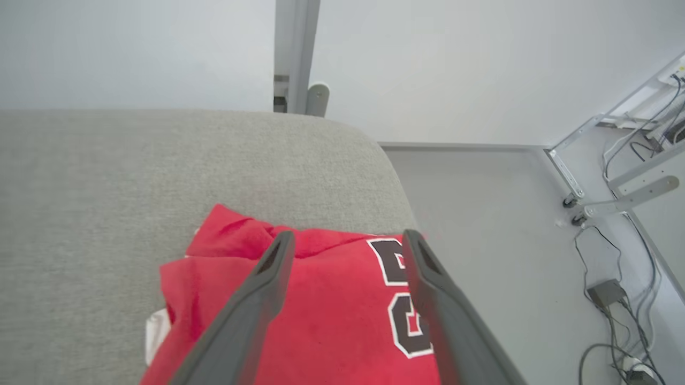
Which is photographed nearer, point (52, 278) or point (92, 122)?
point (52, 278)

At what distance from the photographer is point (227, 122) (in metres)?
0.32

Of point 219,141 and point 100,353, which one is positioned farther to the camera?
point 219,141

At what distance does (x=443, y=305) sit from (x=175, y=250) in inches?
8.70

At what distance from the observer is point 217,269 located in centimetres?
16.7

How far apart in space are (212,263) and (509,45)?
0.80 metres

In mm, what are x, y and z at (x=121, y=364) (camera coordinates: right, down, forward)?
(-147, 116, 171)

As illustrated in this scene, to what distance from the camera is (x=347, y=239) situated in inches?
9.37

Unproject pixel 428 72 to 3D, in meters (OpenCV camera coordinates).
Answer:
(0.225, -0.305, 0.676)

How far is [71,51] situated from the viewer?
12.73 inches

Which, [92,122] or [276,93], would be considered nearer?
[92,122]

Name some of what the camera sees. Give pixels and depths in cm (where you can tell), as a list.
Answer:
- power brick (605, 292)
- garment (332, 310): 18.4 cm

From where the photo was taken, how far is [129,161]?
0.25 meters

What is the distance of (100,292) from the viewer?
0.621 ft

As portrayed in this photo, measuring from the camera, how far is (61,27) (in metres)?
0.30

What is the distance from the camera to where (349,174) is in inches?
13.02

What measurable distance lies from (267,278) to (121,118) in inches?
12.38

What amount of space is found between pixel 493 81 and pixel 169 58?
772mm
